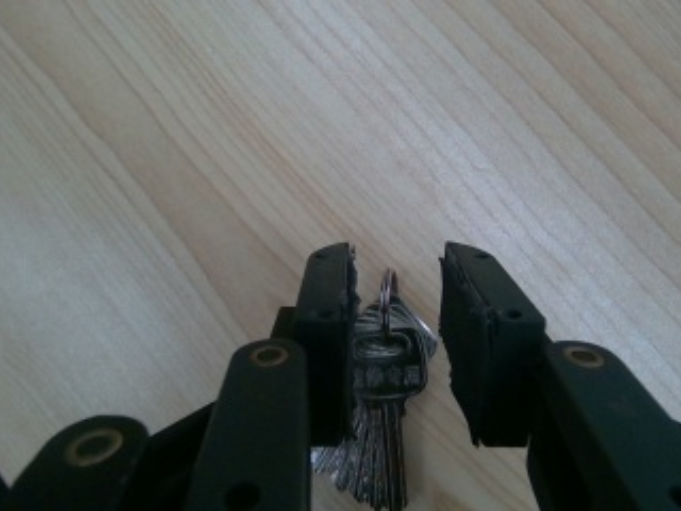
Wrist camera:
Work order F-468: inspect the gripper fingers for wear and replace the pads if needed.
**Question:** Can you tell how far the point at <350, 135> is from the camera? Answer in centimeters.
**Answer:** 14.3 centimeters

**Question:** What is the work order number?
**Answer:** The work order number is F-468.

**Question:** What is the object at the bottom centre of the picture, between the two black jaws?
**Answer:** A bunch of keys

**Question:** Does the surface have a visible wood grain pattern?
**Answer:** Yes, it does.

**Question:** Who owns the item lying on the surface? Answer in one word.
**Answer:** Unknown

